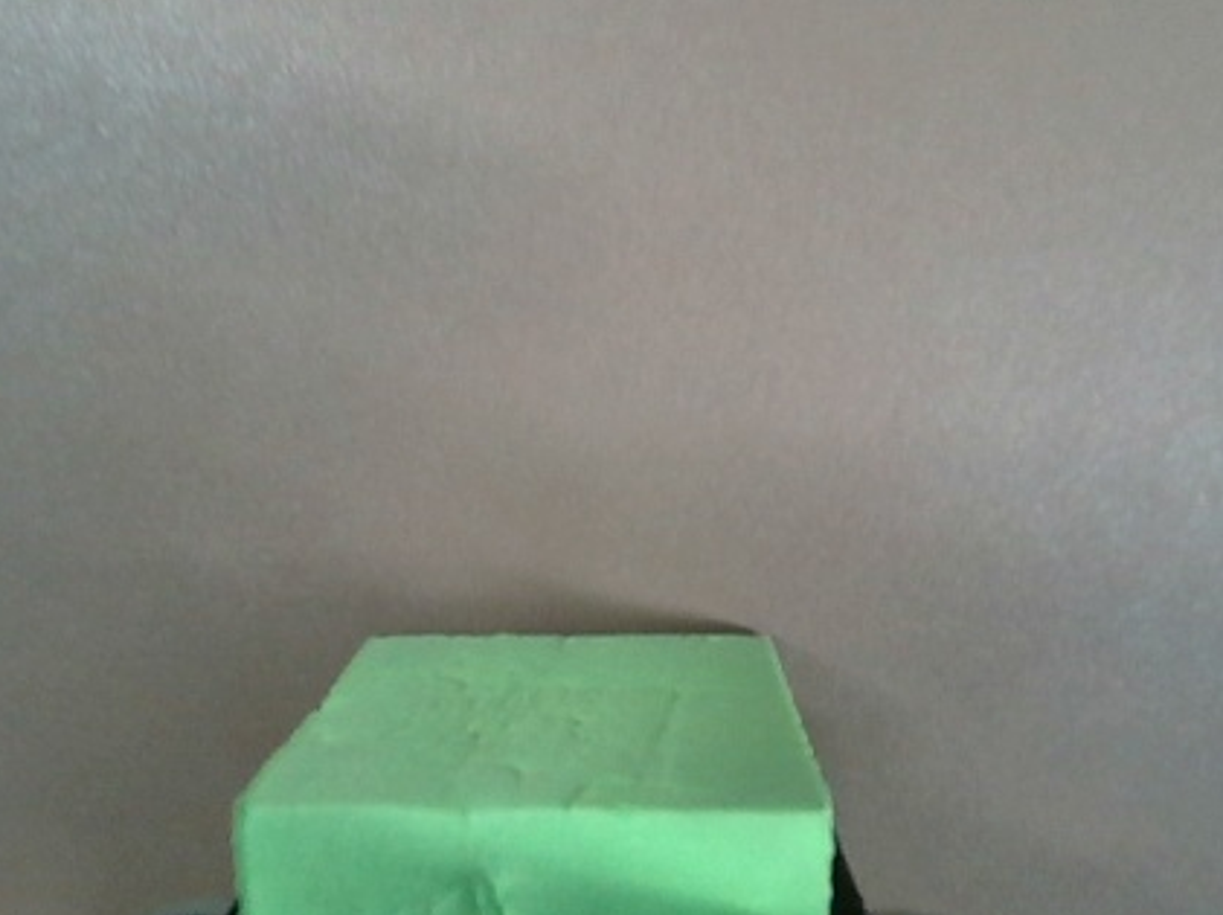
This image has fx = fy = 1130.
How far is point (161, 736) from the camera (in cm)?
17.1
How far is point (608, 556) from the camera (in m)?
0.167
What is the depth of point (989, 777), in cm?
17.0
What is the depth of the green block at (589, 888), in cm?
10.9
